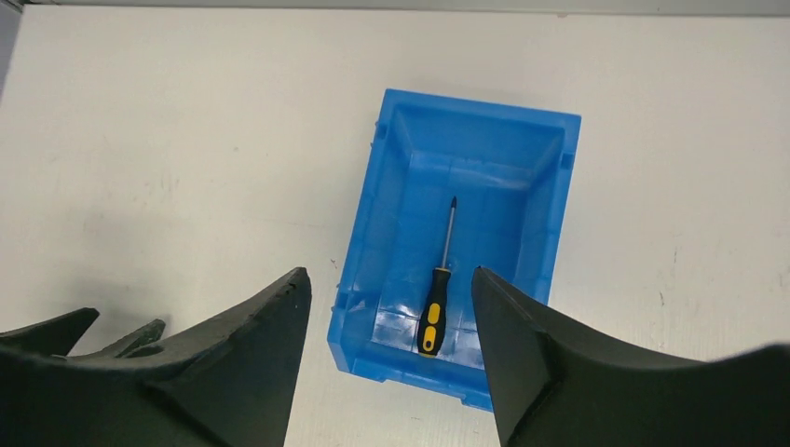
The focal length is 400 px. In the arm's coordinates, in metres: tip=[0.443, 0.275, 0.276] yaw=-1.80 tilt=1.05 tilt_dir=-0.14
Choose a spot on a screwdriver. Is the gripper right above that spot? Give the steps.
Screwdriver: pixel (434, 312)
Going straight down, the gripper lands at: (433, 286)
Error right in the image ~ 0.001 m
Error up in the image ~ -0.025 m
Image right, in the arm's axes = (cos(yaw), sin(yaw)) = (cos(-1.80), sin(-1.80)) = (-0.227, -0.974)
Image up, in the arm's axes = (-sin(yaw), cos(yaw)) = (0.974, -0.227)
Move = error right * image right + error up * image up = 0.001 * (-0.227, -0.974) + (-0.025) * (0.974, -0.227) = (-0.025, 0.005) m
Goal = tip + move = (0.443, 0.275) + (-0.025, 0.005) = (0.418, 0.280) m
Length of the move = sqrt((-0.025)**2 + 0.005**2) = 0.025 m
Lined up (within 0.02 m)? 0.025 >= 0.02, so no
